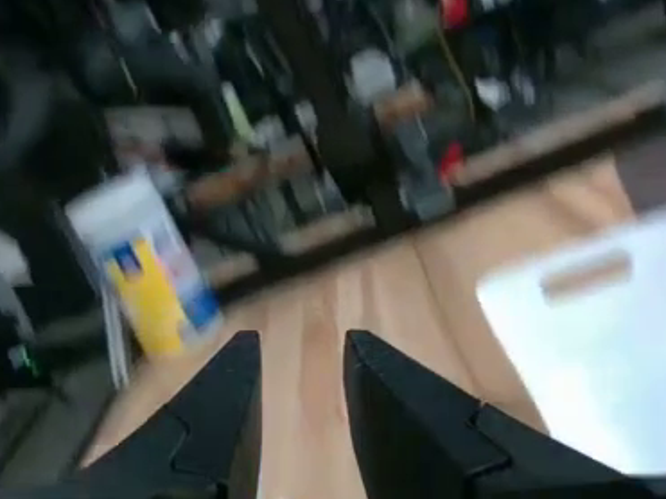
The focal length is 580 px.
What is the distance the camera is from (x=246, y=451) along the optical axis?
0.080 meters

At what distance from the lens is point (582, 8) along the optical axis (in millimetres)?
4472

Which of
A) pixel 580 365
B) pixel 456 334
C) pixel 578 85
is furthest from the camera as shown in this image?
pixel 578 85

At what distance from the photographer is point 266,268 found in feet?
2.602

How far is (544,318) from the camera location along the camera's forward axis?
1.315ft

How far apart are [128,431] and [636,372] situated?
45.0cm

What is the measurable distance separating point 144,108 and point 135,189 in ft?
1.318

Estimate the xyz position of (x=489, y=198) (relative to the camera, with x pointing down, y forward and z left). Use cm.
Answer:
(-6.2, 74.3, -18.7)

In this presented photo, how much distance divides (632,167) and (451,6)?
4.098 meters

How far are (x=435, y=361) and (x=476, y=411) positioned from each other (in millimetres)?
419

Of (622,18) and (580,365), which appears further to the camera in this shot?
(622,18)

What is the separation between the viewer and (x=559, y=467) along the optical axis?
62 millimetres

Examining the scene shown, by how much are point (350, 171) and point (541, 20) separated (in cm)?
425.8

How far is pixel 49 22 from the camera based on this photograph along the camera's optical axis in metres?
0.254

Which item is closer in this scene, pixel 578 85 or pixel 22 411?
pixel 22 411

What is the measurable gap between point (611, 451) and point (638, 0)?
5047 millimetres

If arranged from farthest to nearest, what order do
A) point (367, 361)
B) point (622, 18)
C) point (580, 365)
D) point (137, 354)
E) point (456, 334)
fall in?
point (622, 18), point (137, 354), point (456, 334), point (580, 365), point (367, 361)

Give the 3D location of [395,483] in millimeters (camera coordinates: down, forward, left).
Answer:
(32, 81, -8)

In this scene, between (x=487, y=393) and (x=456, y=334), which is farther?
(x=456, y=334)

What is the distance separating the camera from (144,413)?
23.36 inches

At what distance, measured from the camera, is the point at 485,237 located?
0.657 m

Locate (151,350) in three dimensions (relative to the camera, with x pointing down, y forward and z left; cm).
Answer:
(12.3, 68.3, 22.0)

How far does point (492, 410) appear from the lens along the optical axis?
0.076m
